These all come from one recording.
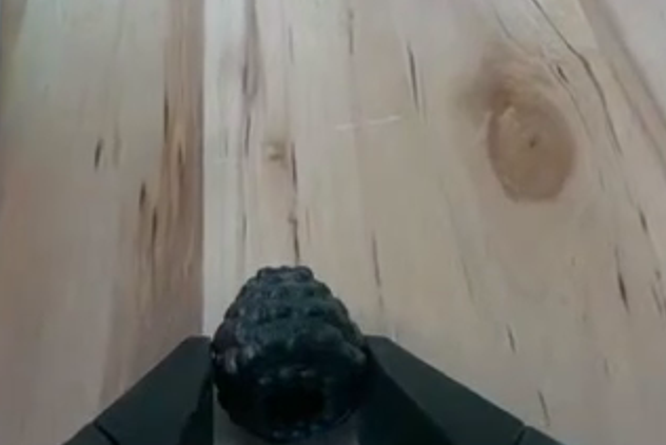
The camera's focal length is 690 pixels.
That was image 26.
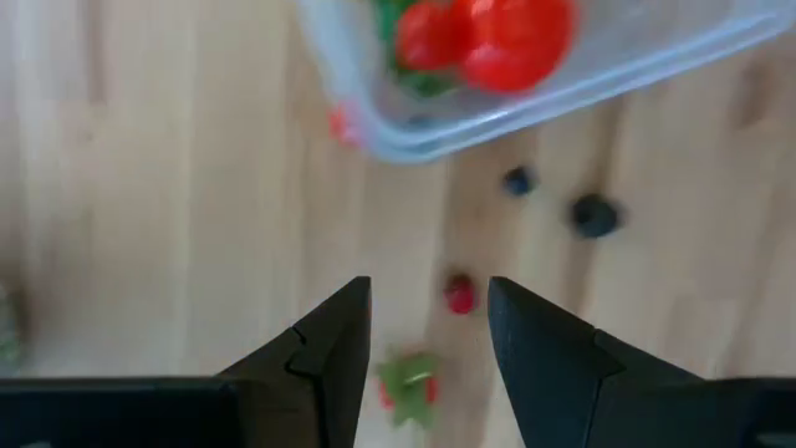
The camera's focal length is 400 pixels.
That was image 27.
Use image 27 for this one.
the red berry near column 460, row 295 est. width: 1.8 cm
